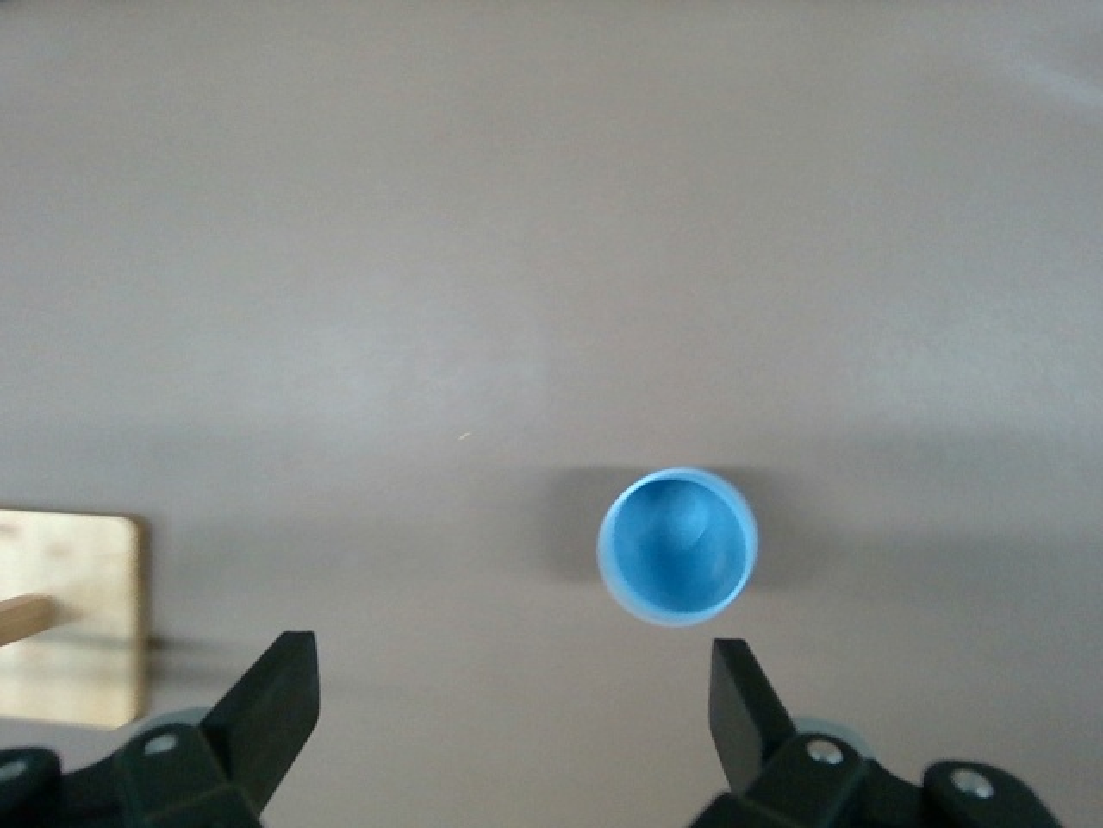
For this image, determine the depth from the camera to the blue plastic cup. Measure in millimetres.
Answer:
around 446 mm
